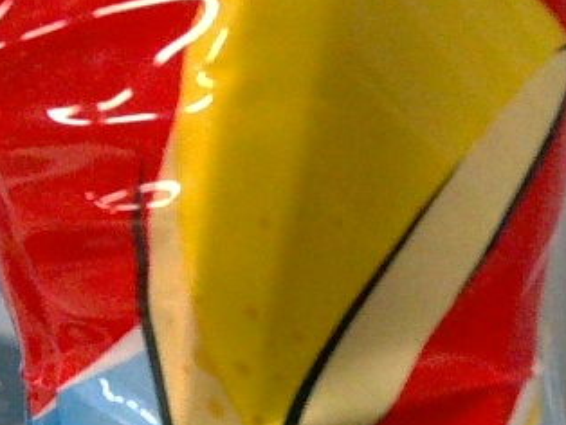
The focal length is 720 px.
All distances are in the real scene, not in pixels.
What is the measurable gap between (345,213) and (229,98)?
0.52 inches

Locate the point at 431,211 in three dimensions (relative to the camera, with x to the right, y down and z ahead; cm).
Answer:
(1.3, 0.0, 6.3)

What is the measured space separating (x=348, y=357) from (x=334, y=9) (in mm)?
28

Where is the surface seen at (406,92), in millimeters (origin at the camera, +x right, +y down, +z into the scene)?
(10, -10, 61)

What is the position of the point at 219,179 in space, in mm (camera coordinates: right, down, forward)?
(-5, -3, 57)

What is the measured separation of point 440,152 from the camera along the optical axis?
6.2 cm

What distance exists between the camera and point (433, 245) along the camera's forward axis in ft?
0.206

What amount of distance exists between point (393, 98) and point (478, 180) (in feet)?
0.036

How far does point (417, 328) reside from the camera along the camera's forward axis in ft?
0.206

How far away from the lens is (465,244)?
0.064 metres

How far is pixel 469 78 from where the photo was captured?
0.063m

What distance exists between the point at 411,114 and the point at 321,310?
1.8cm

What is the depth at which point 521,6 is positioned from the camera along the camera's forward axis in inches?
2.54

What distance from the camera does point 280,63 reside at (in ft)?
0.186

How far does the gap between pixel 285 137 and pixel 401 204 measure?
1.2cm

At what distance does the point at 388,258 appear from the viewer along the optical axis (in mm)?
61

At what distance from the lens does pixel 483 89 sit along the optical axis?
0.064 m
